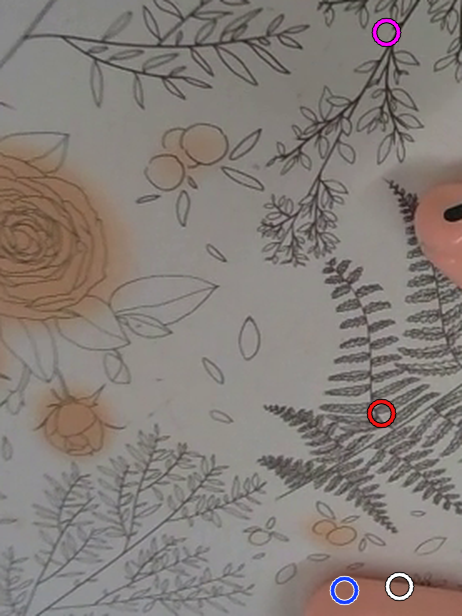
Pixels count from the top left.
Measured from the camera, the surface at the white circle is 202 mm away.
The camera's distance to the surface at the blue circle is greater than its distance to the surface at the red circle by 31 mm.
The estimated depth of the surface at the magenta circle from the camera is 117 mm.
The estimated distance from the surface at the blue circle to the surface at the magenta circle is 159 mm.
